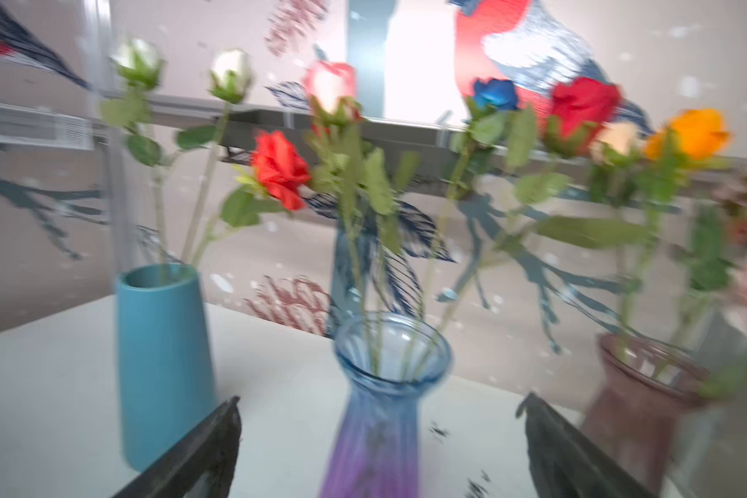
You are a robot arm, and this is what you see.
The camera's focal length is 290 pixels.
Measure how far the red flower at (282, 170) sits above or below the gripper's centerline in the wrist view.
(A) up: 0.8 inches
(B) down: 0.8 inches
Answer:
(A)
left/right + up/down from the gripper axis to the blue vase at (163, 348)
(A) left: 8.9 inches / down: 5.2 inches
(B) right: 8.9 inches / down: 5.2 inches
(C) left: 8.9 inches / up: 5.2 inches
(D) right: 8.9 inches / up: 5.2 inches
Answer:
(A)
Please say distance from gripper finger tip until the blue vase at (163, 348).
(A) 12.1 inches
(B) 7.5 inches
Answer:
(A)
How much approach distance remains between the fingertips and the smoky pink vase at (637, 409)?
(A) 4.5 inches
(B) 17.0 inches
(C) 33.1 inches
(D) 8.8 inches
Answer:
(A)
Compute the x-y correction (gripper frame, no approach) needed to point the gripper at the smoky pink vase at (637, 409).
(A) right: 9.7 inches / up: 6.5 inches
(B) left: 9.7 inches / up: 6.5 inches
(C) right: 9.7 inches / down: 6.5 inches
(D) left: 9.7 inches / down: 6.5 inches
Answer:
(C)
